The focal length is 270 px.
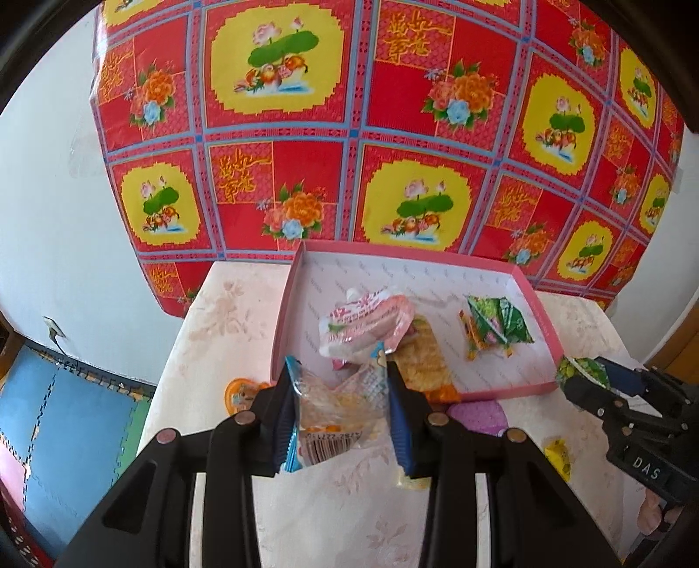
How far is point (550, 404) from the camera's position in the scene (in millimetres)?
192

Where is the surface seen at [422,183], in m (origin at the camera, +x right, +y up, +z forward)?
(0.083, 0.113, 0.240)

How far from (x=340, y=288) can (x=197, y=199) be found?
186mm

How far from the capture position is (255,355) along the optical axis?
21.9 cm

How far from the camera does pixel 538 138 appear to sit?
183 mm

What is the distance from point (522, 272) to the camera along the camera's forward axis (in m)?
0.284

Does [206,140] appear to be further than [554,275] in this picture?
No

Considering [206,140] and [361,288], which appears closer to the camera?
[206,140]

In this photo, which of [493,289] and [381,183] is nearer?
[381,183]

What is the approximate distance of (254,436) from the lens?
2.79 inches

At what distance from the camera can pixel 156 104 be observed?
0.535ft

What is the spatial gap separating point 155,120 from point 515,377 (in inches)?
17.45

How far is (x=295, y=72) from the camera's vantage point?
16.3 cm

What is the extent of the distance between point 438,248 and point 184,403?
30.3cm

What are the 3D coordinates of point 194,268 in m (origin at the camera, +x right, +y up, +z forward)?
(-0.190, 0.039, 0.315)

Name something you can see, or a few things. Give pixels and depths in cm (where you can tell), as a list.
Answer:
- orange wafer bar (426,362): 18.7 cm
- pale pink pack (367,323): 18.3 cm
- clear packet (337,415)
- green packet (498,327): 19.4 cm
- pink tray (284,306): 22.6 cm
- table (245,314): 24.9 cm

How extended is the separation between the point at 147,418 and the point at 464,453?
0.730ft

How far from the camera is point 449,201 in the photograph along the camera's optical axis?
25.1cm
